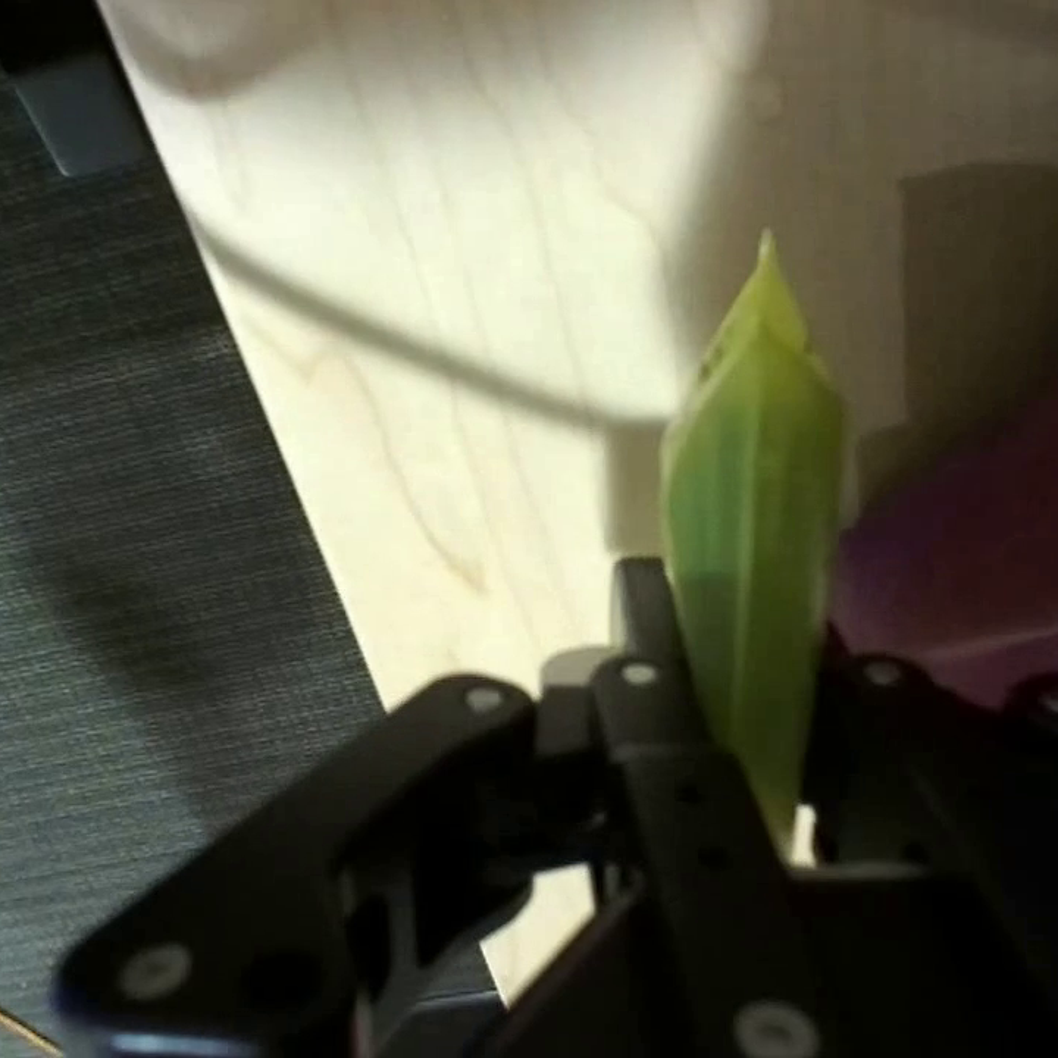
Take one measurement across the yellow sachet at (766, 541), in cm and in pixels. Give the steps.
Actual span ≈ 2.1 cm
Edge pixels: (663, 532), (834, 548)
Span in the image = √((834 − 663)² + (548 − 532)²) = 172 px
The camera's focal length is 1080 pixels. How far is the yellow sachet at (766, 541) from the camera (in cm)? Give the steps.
Distance from the camera = focal length × actual span / span in the image = 1080 × 2.1 / 172 = 13.2 cm
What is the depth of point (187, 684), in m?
1.21
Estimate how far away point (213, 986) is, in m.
0.08
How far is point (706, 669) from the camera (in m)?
0.13
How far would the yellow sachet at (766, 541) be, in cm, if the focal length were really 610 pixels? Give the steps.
Distance from the camera = focal length × actual span / span in the image = 610 × 2.1 / 172 = 7.4 cm
